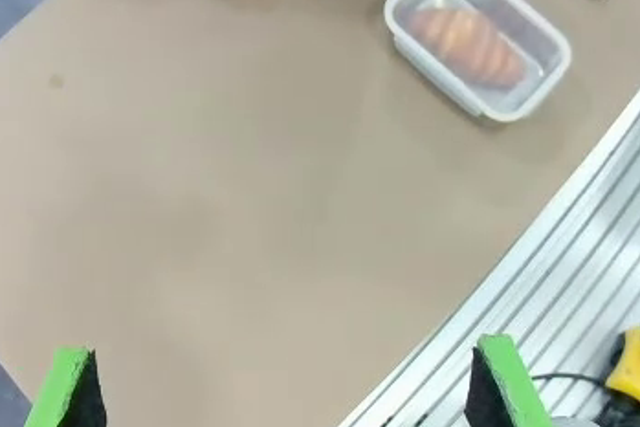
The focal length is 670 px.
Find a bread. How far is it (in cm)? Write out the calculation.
Pixel: (461, 37)
Edge pixels: (429, 9), (515, 84)
Size in the image = sqrt((515 - 429)^2 + (84 - 9)^2) = 114 px
Physical size: about 13.0 cm
Depth = focal length * physical size / size in the image = 670 * 13.0 / 114 = 76.4 cm
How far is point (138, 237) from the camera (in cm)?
69.4
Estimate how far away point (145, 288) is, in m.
0.679
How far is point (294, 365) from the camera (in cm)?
65.4
